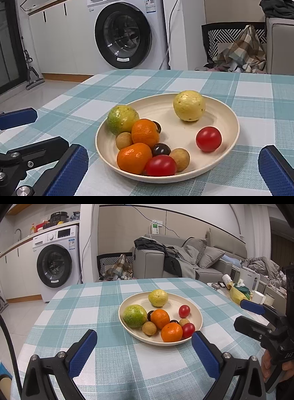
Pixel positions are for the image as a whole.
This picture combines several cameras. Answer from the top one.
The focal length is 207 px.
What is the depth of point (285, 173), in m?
0.072
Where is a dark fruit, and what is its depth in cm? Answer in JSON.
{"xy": [161, 149], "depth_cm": 23.3}
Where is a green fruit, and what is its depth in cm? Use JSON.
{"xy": [123, 118], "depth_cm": 27.0}
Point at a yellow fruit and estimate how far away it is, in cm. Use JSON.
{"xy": [188, 105], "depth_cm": 29.7}
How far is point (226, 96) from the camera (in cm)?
39.4
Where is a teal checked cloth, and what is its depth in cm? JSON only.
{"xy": [281, 127], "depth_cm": 28.1}
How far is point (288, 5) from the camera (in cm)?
86.0
